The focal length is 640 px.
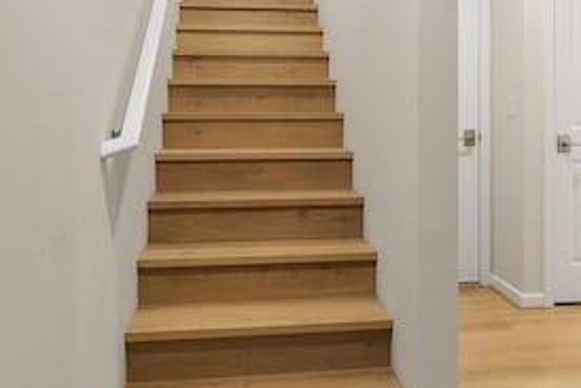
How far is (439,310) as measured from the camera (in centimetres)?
202

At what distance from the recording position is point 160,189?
287 centimetres

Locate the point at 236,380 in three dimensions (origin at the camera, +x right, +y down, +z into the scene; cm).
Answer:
(-18, 62, 227)

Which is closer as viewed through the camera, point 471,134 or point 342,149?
point 342,149

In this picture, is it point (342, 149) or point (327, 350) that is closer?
point (327, 350)

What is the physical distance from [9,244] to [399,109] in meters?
1.38

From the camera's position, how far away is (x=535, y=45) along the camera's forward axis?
12.0 feet

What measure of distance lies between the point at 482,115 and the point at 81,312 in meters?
3.23

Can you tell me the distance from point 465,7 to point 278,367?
2.82 metres

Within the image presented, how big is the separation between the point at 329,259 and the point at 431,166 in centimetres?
68

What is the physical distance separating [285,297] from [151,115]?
938 millimetres

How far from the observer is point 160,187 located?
287 cm

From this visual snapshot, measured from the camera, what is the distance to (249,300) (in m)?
2.48

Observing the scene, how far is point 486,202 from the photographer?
13.9 ft

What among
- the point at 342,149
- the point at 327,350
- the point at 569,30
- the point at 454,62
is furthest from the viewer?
the point at 569,30

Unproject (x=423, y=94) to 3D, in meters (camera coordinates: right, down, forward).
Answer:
(0.41, -0.31, 1.96)

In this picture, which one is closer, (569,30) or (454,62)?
(454,62)

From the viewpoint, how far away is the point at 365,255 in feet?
8.24

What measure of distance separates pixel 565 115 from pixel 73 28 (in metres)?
3.05

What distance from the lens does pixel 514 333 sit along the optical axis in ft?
11.0

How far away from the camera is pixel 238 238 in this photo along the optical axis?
269 cm

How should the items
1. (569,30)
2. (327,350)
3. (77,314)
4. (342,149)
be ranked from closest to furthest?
(77,314)
(327,350)
(342,149)
(569,30)

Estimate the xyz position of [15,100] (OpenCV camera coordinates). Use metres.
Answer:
(-0.48, -0.17, 1.14)
